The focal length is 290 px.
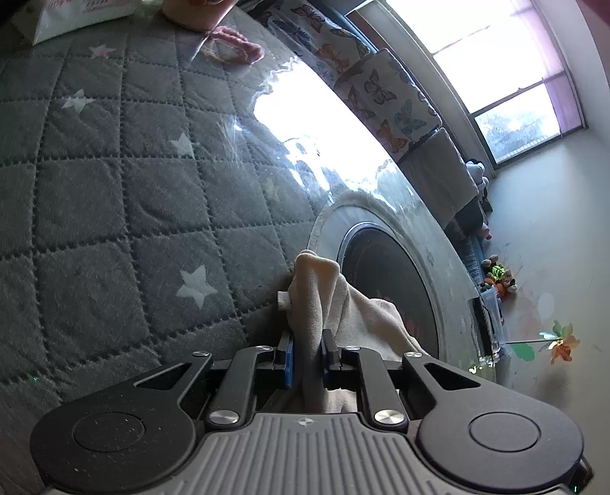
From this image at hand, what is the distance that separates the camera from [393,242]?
37.5 centimetres

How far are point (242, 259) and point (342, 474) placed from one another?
0.152 m

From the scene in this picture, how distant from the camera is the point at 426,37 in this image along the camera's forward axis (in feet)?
5.611

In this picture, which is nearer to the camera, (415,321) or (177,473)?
(177,473)

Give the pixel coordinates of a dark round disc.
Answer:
(388,273)

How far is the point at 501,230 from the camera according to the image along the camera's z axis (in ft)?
6.815

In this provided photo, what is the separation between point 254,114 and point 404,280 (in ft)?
0.885

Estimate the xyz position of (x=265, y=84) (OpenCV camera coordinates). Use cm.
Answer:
(-4.9, -21.5, 28.2)

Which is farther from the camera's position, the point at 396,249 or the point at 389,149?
the point at 389,149

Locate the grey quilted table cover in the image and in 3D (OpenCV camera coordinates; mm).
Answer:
[113, 197], at (-106, -38, 125)

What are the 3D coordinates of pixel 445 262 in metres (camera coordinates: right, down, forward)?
(0.289, -0.011, 0.547)

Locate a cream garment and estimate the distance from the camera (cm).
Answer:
[324,304], 16.9 cm

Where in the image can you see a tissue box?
[77,15]

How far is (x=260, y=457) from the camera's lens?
46 mm

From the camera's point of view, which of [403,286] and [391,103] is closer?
[403,286]

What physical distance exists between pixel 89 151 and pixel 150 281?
8.8 cm

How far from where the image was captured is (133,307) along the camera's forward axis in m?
0.118

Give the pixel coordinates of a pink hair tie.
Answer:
[235, 46]

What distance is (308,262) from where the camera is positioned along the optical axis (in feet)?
0.545

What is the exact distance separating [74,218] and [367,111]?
5.559 ft

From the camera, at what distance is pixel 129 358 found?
0.108 metres

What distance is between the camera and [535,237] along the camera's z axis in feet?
5.760
